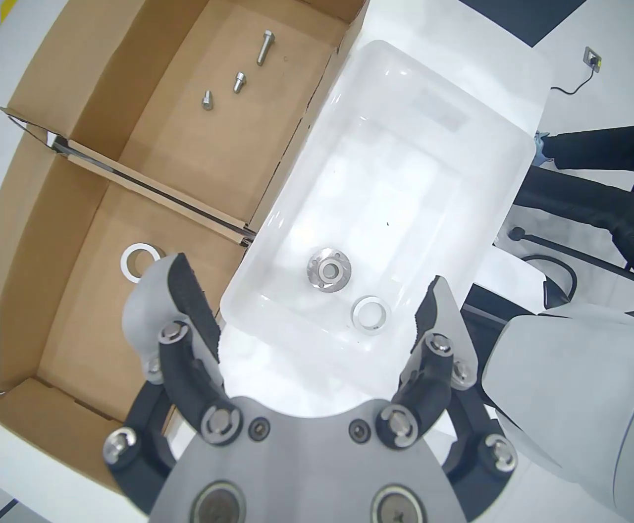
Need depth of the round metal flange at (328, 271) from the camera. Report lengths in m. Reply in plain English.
The camera sees the round metal flange at (328, 271) at a depth of 0.297 m.
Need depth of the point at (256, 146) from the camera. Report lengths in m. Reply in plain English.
The camera sees the point at (256, 146) at a depth of 0.298 m.
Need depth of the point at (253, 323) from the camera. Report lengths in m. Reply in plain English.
The camera sees the point at (253, 323) at a depth of 0.240 m.
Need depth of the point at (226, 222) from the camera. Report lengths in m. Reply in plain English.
The camera sees the point at (226, 222) at a depth of 0.235 m.
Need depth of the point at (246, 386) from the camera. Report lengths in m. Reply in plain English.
The camera sees the point at (246, 386) at a depth of 0.306 m.
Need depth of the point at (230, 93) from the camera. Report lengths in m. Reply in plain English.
The camera sees the point at (230, 93) at a depth of 0.295 m.
